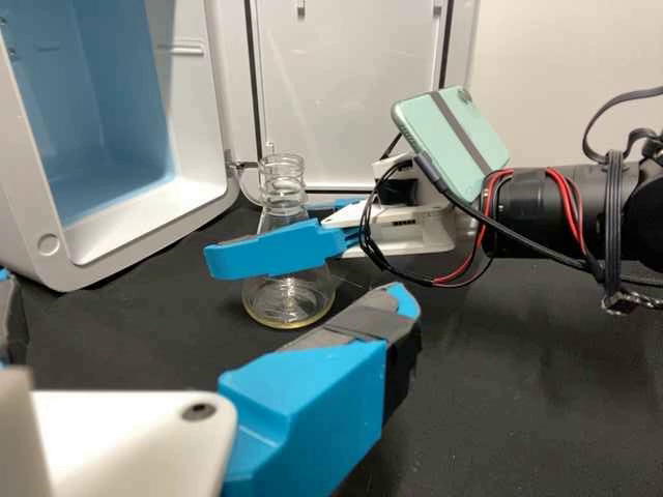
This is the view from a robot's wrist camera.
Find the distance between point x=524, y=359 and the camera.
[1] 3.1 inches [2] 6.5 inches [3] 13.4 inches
[3] 13.4 inches
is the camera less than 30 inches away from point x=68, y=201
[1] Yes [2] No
[1] Yes
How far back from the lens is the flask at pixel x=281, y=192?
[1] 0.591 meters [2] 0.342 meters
[2] 0.342 meters
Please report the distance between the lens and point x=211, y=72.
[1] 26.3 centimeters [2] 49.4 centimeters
[2] 49.4 centimeters
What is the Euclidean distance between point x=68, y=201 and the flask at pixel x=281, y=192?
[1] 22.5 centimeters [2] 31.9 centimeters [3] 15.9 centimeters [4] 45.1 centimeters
[2] 31.9 centimeters
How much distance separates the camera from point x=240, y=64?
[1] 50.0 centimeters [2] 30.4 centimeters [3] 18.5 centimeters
[1] 50.0 centimeters
